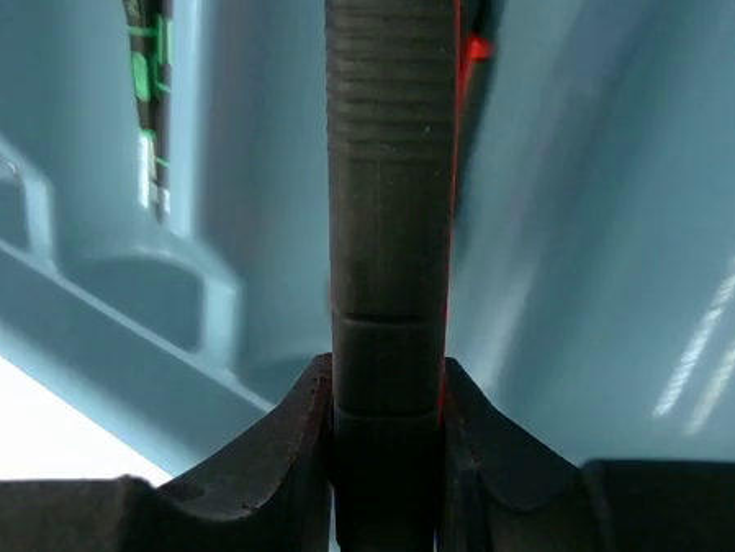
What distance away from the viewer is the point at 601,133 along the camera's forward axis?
0.214 meters

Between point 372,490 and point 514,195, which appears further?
point 514,195

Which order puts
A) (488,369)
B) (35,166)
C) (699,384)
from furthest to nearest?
(35,166) > (488,369) > (699,384)

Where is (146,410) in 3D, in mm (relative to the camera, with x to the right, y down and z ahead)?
(-97, 59, 284)

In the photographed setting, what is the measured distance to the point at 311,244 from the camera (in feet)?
0.891

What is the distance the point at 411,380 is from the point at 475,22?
147mm

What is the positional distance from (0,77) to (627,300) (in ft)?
0.870

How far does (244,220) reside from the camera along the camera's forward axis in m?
0.240

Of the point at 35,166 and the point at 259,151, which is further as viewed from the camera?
the point at 35,166

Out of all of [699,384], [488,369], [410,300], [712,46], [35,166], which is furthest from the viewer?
[35,166]

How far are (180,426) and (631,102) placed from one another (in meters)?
0.217

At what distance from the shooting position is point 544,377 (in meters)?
0.258

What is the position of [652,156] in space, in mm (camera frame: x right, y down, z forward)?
(93, -39, 207)

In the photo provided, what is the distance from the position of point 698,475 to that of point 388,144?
6.9 centimetres

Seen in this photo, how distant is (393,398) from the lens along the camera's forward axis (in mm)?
108

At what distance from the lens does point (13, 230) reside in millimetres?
372

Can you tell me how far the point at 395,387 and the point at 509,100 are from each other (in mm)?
153

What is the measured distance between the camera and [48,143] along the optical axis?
0.969 ft

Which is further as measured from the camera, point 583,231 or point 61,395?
point 61,395

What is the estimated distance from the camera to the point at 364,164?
0.096m

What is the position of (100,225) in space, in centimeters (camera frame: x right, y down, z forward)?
(-13.7, -2.6, 33.3)

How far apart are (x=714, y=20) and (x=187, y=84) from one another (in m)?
0.163

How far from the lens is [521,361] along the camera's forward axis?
0.261m
